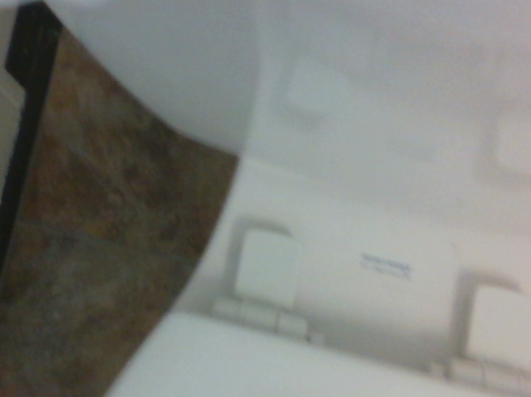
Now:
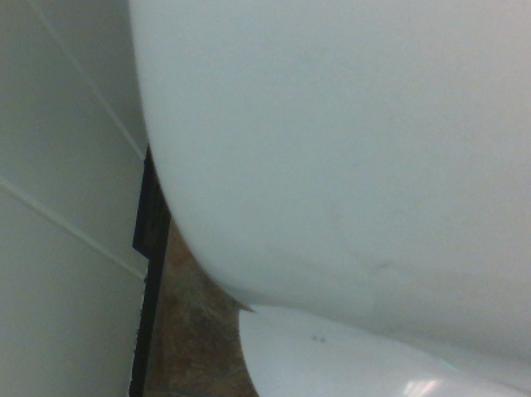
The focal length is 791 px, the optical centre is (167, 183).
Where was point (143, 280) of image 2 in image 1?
[17, 109]
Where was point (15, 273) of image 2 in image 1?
out of view
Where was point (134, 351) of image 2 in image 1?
[5, 178]
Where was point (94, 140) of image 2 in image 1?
out of view
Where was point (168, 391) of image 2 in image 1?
[40, 225]
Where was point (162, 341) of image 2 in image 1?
[40, 181]
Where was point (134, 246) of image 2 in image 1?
[6, 68]
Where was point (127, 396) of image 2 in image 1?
out of view
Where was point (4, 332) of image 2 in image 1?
out of view
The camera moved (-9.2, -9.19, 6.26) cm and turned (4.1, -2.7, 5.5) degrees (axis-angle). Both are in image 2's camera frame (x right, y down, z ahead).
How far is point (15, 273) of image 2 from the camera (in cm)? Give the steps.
Match in image 1: out of view, so can't triangulate
Depth ≈ 44.4 cm
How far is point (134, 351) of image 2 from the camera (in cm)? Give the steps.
Match in image 1: (5, 178)
Lens distortion: small
With the camera's turn undone = (5, 178) rotated by (-4.1, 2.7, -5.5) degrees = (46, 248)
Parallax in y = 248 − 351 = -103 px
Pixels from centre = 248 − 183 = 65 px
Depth = (focal length × move down − pixels from centre × move ahead) / parallax = (791 × (-9.19) − 65 × 6.26) / (-103) = (-7269.29 − 406.9) / (-103) = -7676.19 / (-103) = 74.5 cm
